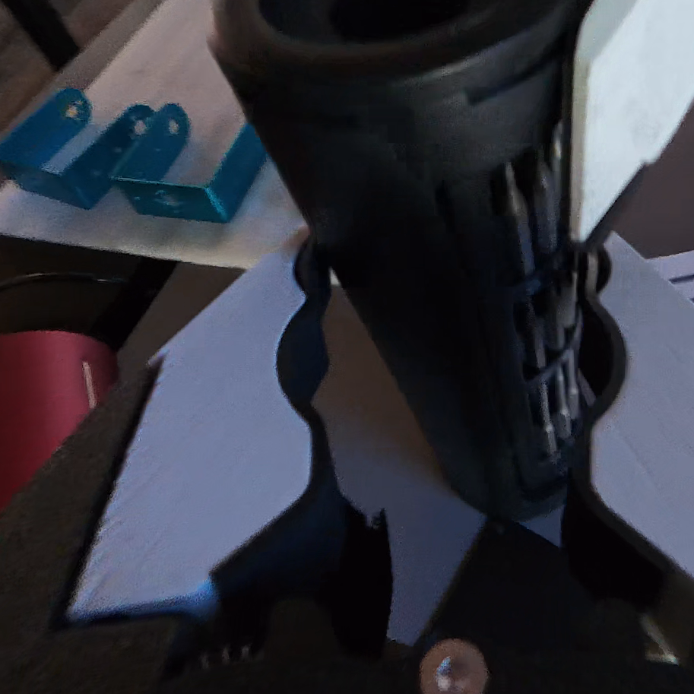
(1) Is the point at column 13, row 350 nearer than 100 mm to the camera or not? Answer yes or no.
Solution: No.
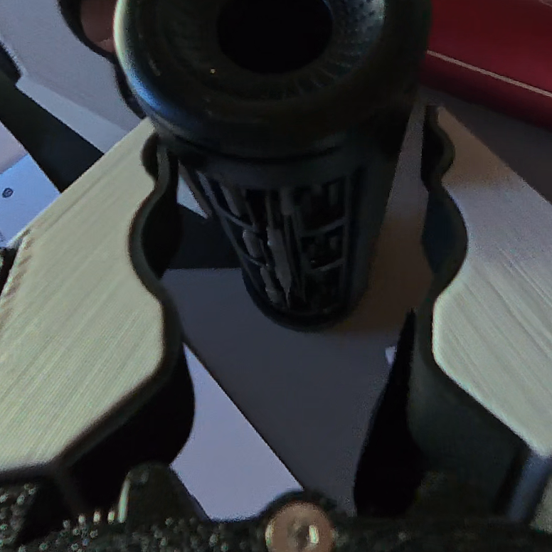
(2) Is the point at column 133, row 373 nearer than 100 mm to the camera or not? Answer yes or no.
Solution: Yes.
